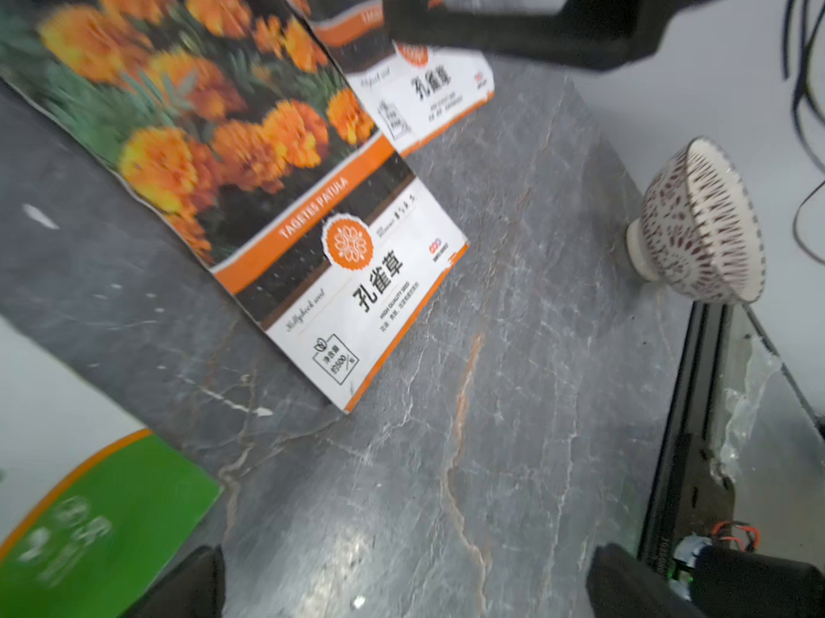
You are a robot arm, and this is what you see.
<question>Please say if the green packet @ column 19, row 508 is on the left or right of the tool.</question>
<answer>I'm going with left.</answer>
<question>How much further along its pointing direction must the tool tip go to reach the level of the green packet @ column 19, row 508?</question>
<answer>Looks like 0.014 m.</answer>
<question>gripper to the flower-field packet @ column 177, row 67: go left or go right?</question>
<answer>Confirmed: left.</answer>
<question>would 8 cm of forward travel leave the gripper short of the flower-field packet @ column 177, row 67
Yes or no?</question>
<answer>yes</answer>
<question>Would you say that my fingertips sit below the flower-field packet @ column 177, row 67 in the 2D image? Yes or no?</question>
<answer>Yes.</answer>
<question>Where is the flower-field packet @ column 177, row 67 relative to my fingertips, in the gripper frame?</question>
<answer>You'd move 0.088 m to the left, 0.104 m up and 0.119 m forward.</answer>
